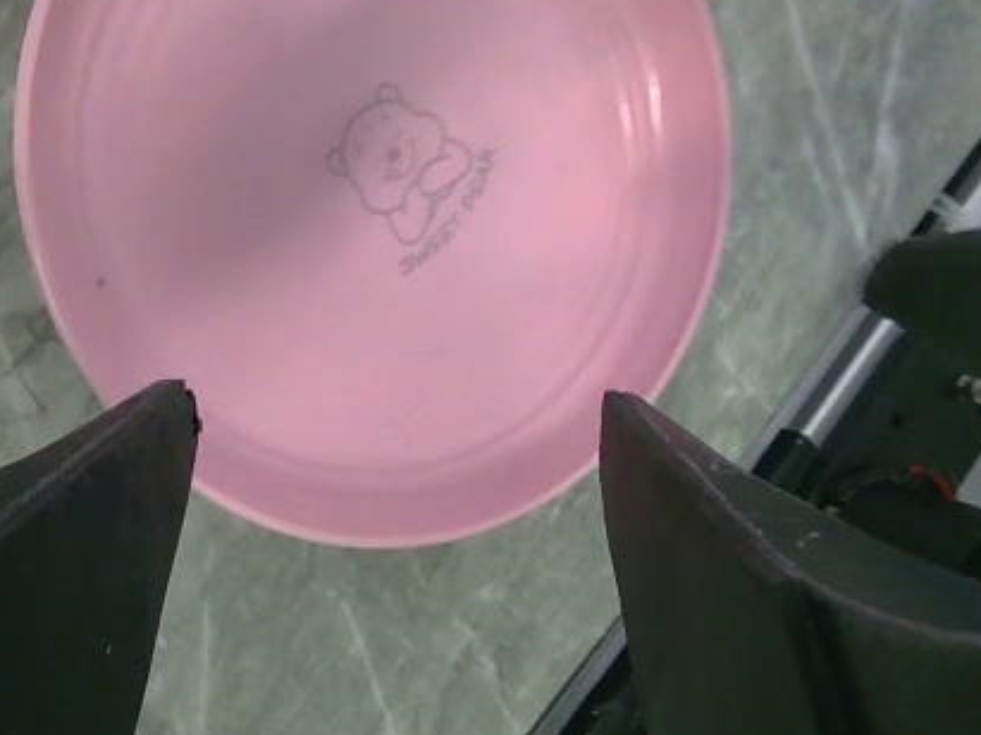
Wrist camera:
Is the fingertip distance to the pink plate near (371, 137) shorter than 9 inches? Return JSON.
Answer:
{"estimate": true}
